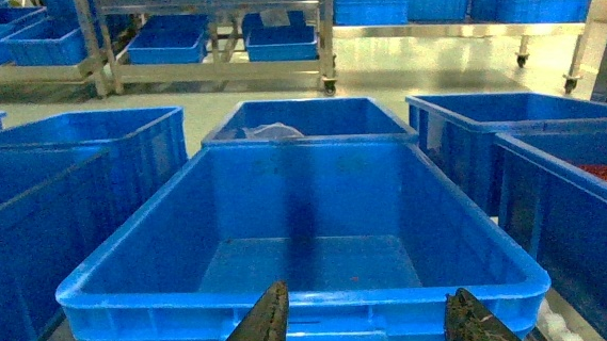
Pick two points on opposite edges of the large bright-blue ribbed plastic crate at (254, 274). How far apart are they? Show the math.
True size ≈ 33.5 cm
Opposite edges: (66, 314), (494, 224)
Size in pixels = √((494 - 66)² + (314 - 224)²) = 437 px
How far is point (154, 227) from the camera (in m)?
0.426
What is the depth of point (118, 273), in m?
0.349
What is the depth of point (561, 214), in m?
0.545
